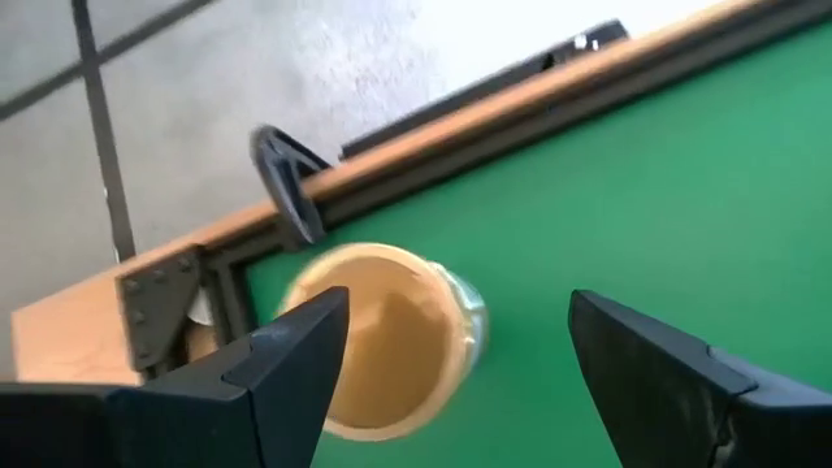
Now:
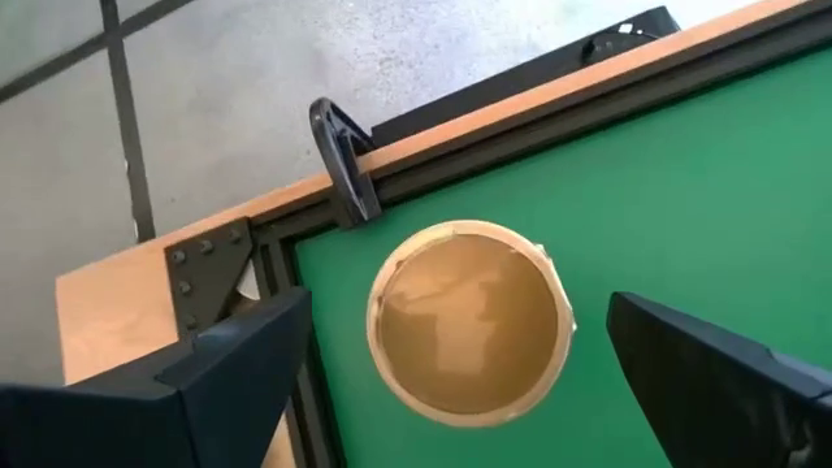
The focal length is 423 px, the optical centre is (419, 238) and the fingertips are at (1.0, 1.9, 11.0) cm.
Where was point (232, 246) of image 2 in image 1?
[181, 274]
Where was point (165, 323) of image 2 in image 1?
[121, 352]
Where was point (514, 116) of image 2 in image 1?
[457, 134]
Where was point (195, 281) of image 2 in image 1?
[148, 310]
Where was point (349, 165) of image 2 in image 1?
[293, 191]
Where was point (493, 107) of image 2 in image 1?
[440, 126]
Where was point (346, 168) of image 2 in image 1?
[290, 193]
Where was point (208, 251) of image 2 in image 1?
[160, 279]
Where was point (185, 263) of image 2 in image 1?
[140, 291]
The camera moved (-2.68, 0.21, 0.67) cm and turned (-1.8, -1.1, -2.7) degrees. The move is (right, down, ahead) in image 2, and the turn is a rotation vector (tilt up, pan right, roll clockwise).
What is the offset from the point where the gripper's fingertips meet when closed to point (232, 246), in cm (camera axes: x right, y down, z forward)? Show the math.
Match in image 1: (181, 274)
Lens distortion: small
Corrected for the turn = (181, 274) rotated by (1.8, 1.1, 2.7) degrees = (191, 249)
Disparity in x = 191 − 232 = -41 px
Pixels from centre = 191 − 419 = -228 px
Depth = (focal length × move right − pixels from centre × move ahead) ÷ disparity = (423 × (-2.68) − (-228) × 0.67) ÷ (-41) = (-1133.64 − (-152.76)) ÷ (-41) = -980.88 ÷ (-41) = 23.9 cm
Right of the camera = (x − centre x) × depth ÷ focal length = (232 − 419) × 23.9 ÷ 423 = -10.6 cm
Down from the camera = (y − centre y) × depth ÷ focal length = (246 − 238) × 23.9 ÷ 423 = 0.5 cm
From the fingertips = (right, down, depth) − fingertips = (-10.6, 0.5, 23.9) − (1.0, 1.9, 11.0) = (-11.6, -1.4, 12.9) cm
Would closing now pinch that exact spot? no
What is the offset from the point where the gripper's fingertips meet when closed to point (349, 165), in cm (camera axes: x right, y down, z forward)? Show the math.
Match in image 1: (293, 191)
Lens distortion: small
Corrected for the turn = (293, 191) rotated by (1.8, 1.1, 2.7) degrees = (304, 172)
Disparity in x = 304 − 349 = -45 px
Pixels from centre = 304 − 419 = -115 px
Depth = (focal length × move right − pixels from centre × move ahead) ÷ disparity = (423 × (-2.68) − (-115) × 0.67) ÷ (-45) = (-1133.64 − (-77.05)) ÷ (-45) = -1056.59 ÷ (-45) = 23.5 cm
Right of the camera = (x − centre x) × depth ÷ focal length = (349 − 419) × 23.5 ÷ 423 = -3.9 cm
Down from the camera = (y − centre y) × depth ÷ focal length = (165 − 238) × 23.5 ÷ 423 = -4.1 cm
From the fingertips = (right, down, depth) − fingertips = (-3.9, -4.1, 23.5) − (1.0, 1.9, 11.0) = (-4.9, -6.0, 12.5) cm
Would closing now pinch that exact spot? no
